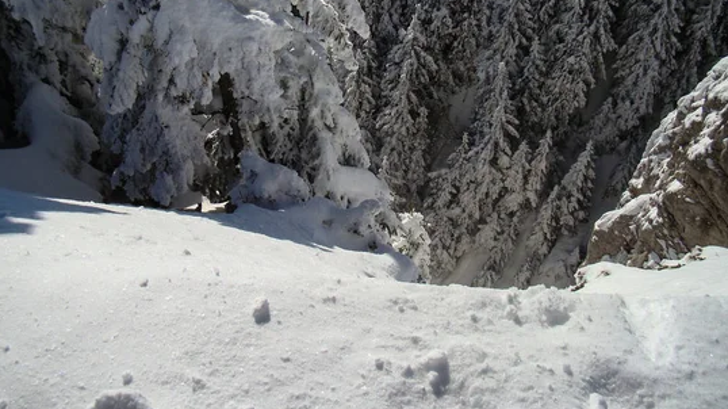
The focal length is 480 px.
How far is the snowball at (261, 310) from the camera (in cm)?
348.8
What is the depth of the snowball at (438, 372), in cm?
312.7
